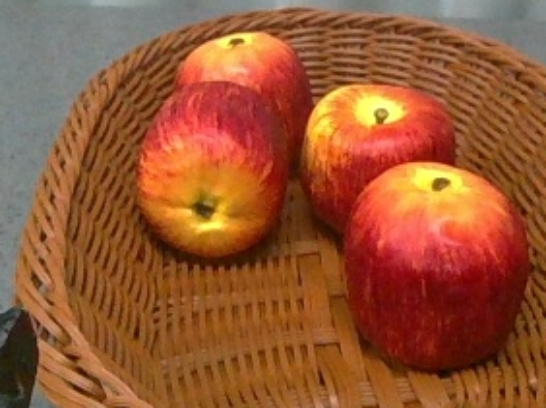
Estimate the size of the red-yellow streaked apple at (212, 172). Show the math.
Real span ≈ 7.5 cm
Edge pixels: (212, 82), (212, 256)
Span in the image = 256 − 82 = 174 px
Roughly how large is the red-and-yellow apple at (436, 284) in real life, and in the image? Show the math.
Real span ≈ 7.5 cm
Edge pixels: (436, 163), (436, 370)
Span in the image = 370 − 163 = 207 px
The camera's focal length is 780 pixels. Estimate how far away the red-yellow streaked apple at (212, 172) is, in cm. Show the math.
Depth = focal length × real span / span in the image = 780 × 7.5 / 174 = 33.6 cm
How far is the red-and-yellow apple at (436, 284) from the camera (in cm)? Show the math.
Depth = focal length × real span / span in the image = 780 × 7.5 / 207 = 28.3 cm
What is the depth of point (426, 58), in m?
0.443
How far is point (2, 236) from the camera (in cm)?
37.5
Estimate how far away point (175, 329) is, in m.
0.302
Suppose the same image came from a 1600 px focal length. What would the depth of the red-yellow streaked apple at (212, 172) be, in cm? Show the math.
Depth = focal length × real span / span in the image = 1600 × 7.5 / 174 = 69.0 cm
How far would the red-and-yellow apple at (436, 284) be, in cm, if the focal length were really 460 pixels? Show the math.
Depth = focal length × real span / span in the image = 460 × 7.5 / 207 = 16.7 cm
